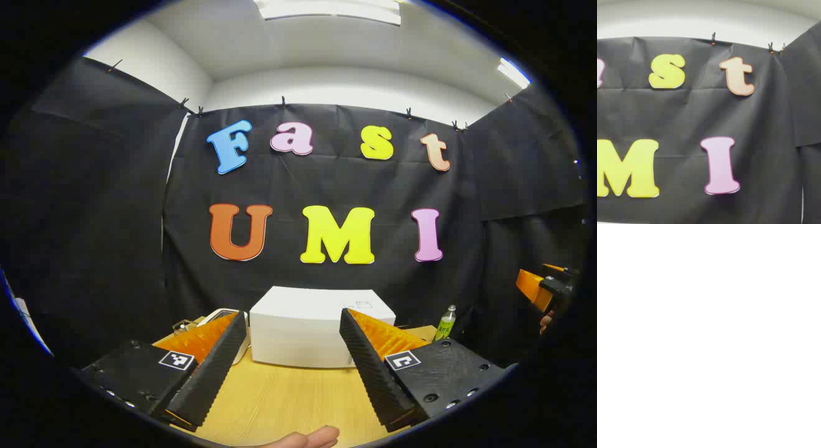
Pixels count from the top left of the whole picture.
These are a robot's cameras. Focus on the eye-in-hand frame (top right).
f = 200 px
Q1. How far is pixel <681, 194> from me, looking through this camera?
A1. 800 mm

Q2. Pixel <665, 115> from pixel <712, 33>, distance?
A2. 725 mm

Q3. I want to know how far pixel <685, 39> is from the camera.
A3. 1131 mm

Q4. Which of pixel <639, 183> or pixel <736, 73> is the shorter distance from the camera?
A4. Pixel <639, 183>

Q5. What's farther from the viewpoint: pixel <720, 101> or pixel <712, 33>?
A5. Pixel <712, 33>

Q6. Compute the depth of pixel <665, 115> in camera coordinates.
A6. 945 mm

